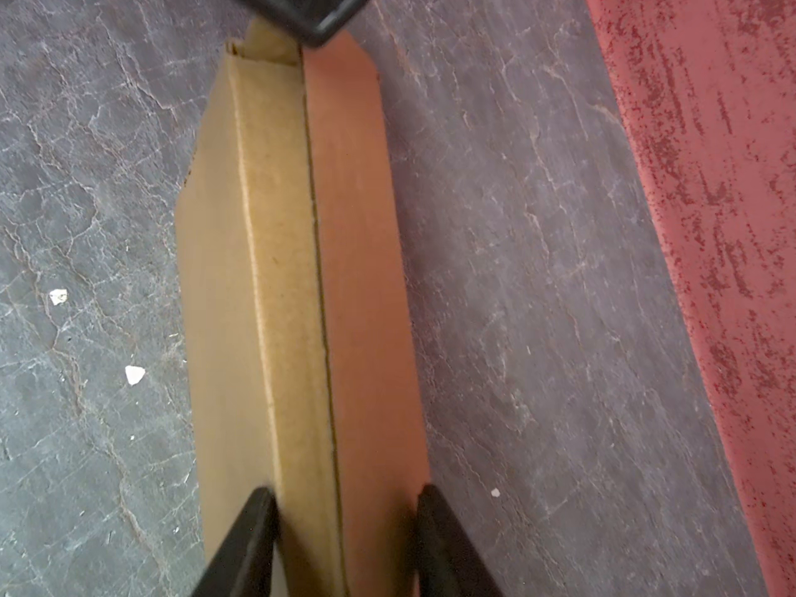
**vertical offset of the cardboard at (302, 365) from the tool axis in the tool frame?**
up: 3.4cm

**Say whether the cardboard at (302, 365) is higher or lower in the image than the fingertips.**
higher

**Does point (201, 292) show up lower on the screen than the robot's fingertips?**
no

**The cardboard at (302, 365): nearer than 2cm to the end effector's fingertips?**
no

